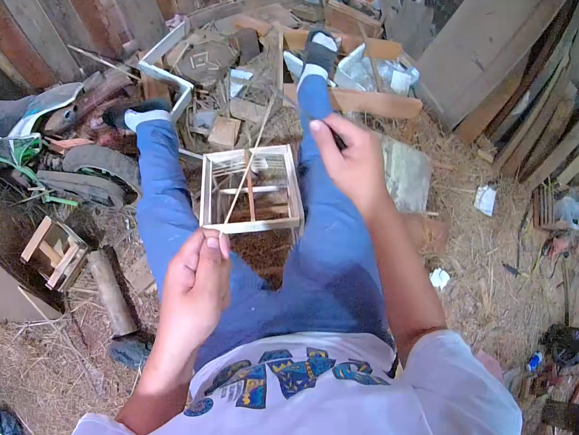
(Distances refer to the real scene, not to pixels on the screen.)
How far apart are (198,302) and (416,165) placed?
31.29 inches

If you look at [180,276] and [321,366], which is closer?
[180,276]

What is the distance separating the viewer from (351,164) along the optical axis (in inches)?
13.72

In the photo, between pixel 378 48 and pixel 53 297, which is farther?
pixel 378 48

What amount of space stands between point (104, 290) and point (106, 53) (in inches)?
43.37

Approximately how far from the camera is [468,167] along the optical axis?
3.610 ft

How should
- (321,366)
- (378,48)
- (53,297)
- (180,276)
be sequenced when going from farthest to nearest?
1. (378,48)
2. (53,297)
3. (321,366)
4. (180,276)

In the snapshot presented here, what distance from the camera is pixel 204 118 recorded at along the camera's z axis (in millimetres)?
1045

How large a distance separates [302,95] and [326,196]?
0.479 m

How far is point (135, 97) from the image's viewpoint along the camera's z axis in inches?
39.71

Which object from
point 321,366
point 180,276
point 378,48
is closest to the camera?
point 180,276

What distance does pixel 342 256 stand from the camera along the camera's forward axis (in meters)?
0.552

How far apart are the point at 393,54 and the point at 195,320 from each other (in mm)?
1470

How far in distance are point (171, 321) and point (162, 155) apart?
0.647m

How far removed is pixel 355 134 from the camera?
0.343 meters

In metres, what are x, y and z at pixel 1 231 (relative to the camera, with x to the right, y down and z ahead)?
(-1.076, 0.081, 0.677)

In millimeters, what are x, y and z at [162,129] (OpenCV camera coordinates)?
(-410, -289, 849)

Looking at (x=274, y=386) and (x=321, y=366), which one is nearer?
(x=274, y=386)

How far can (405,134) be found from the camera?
3.654 feet

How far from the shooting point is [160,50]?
0.973 m

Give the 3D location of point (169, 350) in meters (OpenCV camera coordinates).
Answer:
(-0.112, 0.135, 0.247)

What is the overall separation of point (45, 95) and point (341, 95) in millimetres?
989

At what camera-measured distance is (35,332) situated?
0.707m
